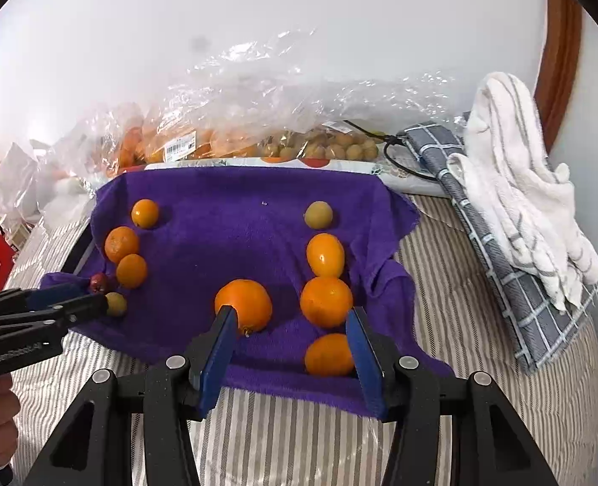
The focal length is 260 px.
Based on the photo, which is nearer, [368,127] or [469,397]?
[469,397]

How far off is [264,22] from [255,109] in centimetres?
14.0

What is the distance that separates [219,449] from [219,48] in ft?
1.52

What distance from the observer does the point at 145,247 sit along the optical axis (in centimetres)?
24.4

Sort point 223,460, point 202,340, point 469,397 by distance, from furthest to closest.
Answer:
point 223,460 → point 202,340 → point 469,397

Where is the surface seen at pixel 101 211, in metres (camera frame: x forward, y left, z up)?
(0.245, 0.235, 0.038)

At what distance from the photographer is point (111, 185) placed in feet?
0.88

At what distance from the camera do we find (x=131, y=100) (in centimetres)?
34.1

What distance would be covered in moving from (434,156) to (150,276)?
1.058 feet

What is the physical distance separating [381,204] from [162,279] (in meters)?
0.22

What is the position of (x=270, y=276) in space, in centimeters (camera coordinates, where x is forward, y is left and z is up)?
(22.3, 2.4, -2.9)

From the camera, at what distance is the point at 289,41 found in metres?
0.24

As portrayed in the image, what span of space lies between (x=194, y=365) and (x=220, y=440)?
12.6cm

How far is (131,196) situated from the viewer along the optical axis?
0.28 metres

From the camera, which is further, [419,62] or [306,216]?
[419,62]

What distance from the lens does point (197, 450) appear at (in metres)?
0.13

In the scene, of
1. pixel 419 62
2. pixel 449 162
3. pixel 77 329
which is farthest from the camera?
pixel 419 62

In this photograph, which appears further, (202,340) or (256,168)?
(256,168)

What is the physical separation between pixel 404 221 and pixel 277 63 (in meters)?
0.24

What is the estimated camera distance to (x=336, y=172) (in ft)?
0.85

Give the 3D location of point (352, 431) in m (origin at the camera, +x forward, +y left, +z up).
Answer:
(0.146, -0.039, -0.132)

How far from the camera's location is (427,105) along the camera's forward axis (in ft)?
0.79

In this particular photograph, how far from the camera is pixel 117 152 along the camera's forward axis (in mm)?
300
